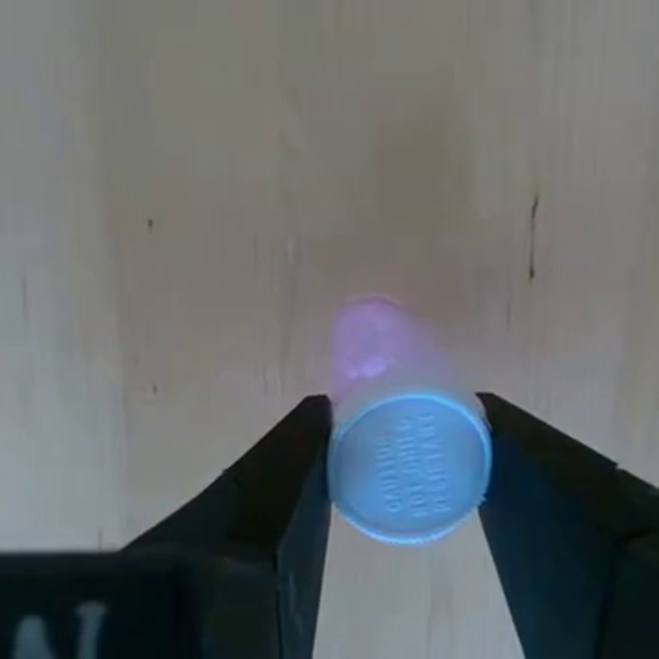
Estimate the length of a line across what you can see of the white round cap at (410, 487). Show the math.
True span ~ 2.4 cm
Edges: (410, 392), (410, 542)
Apparent span = 542 - 392 = 150 px
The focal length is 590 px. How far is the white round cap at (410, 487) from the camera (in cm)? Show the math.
Depth = focal length * true span / apparent span = 590 * 2.4 / 150 = 9.4 cm
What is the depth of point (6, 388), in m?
0.180
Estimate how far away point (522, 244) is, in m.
0.157
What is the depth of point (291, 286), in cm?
16.5
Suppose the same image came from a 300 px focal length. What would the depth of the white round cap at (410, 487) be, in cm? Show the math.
Depth = focal length * true span / apparent span = 300 * 2.4 / 150 = 4.8 cm
